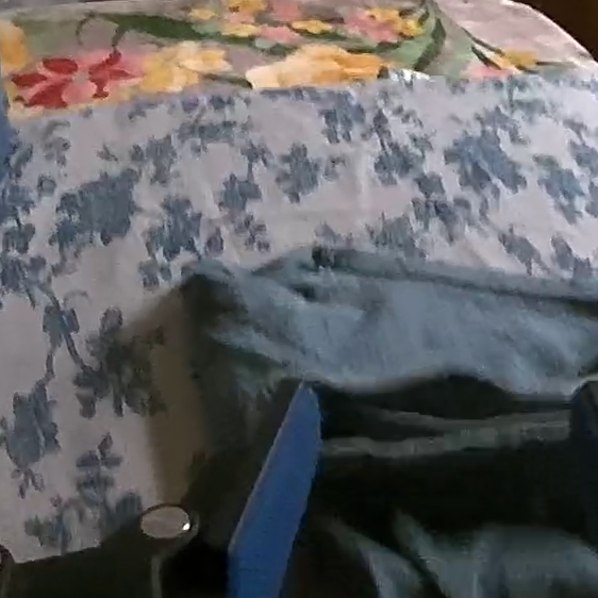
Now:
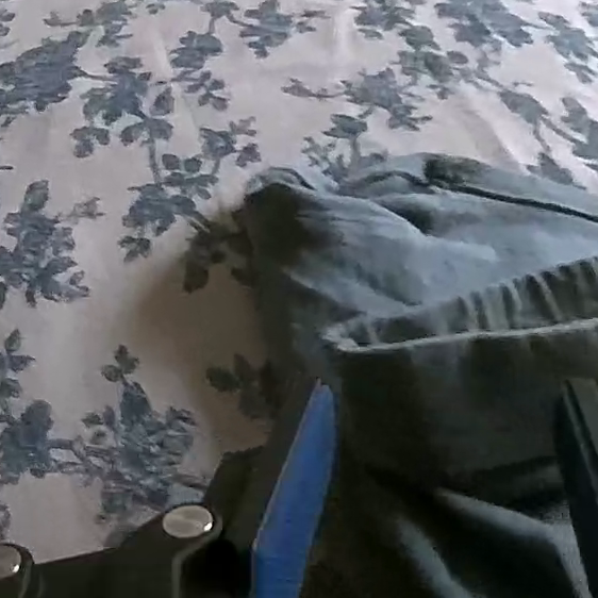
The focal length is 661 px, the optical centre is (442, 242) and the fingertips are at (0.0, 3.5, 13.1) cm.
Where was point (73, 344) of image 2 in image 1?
[156, 448]
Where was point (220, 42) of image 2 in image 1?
[259, 187]
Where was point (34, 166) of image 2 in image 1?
[106, 294]
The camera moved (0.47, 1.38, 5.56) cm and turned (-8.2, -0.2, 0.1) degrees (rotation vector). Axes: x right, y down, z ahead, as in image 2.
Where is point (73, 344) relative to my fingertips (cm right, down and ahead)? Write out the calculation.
Match in image 1: (156, 448)
Lens distortion: too large to triangulate
Depth ~ 17.0 cm
Right of the camera ~ -10.8 cm
Down from the camera ~ 3.0 cm
From the fingertips = (right, down, depth) - fingertips = (-10.8, 3.0, 17.0) - (0.0, 3.5, 13.1) = (-10.8, -0.5, 3.9) cm
Between the fingers? no
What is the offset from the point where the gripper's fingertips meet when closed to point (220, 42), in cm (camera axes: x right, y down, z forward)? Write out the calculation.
Match in image 1: (259, 187)
Lens distortion: too large to triangulate
Depth ~ 28.8 cm
Right of the camera ~ -10.4 cm
Down from the camera ~ -9.4 cm
From the fingertips = (right, down, depth) - fingertips = (-10.4, -9.4, 28.8) - (0.0, 3.5, 13.1) = (-10.4, -12.9, 15.7) cm
Between the fingers? no
